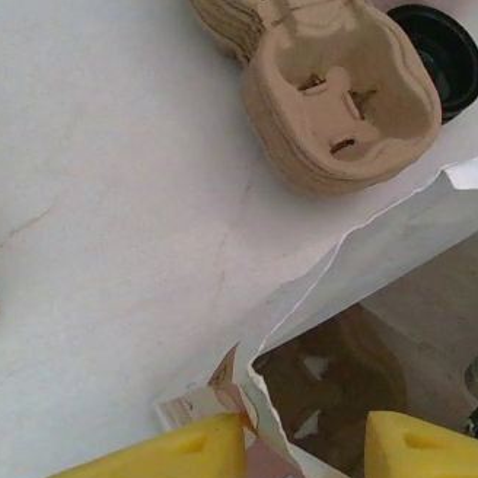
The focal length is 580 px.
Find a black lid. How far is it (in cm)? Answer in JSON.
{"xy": [448, 51], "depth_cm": 43.4}
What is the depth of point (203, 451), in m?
0.078
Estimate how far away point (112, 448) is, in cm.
30.6
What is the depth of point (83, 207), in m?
0.339
